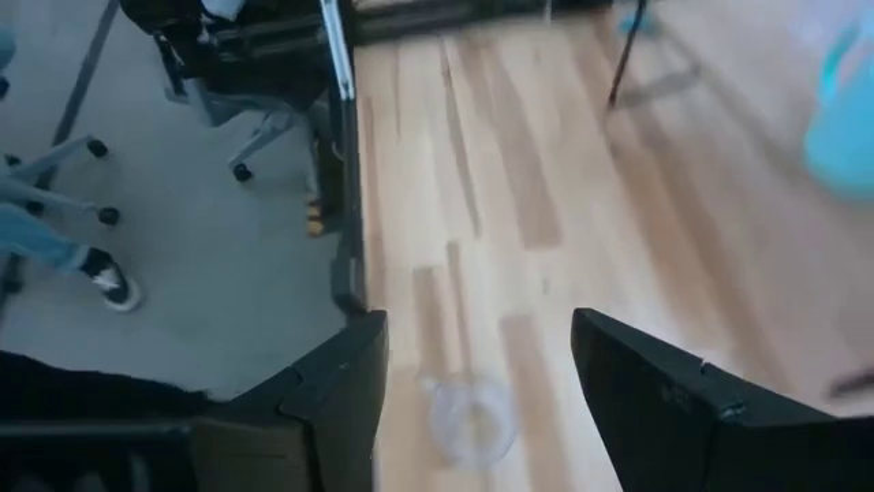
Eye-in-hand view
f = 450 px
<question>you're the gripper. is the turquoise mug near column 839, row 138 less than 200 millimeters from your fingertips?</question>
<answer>nope</answer>
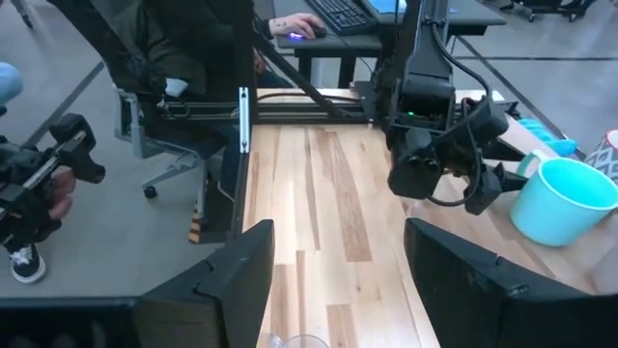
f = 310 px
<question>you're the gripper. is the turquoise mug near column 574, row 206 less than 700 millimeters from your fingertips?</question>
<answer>yep</answer>
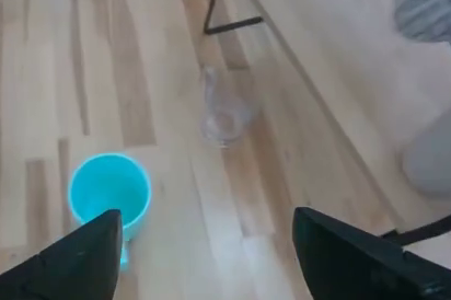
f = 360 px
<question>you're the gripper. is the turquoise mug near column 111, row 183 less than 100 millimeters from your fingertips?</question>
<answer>nope</answer>
